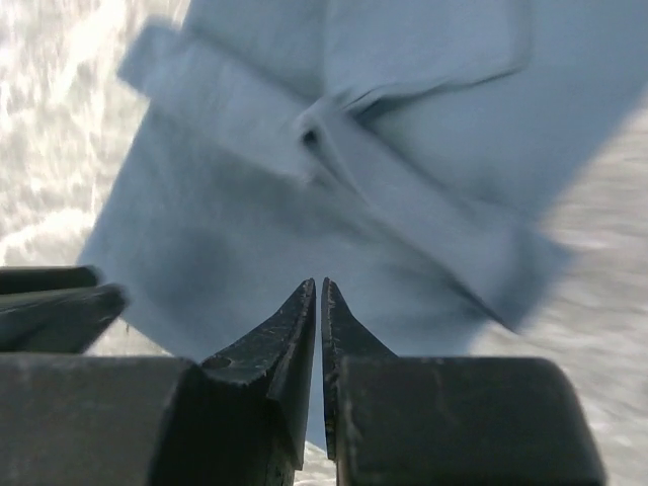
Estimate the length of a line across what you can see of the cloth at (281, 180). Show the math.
True span ≈ 25.9 cm
Opposite edges: (115, 180), (569, 180)
Span in pixels = 569 − 115 = 454 px
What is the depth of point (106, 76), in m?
0.241
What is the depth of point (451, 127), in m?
0.205
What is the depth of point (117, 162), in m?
0.249
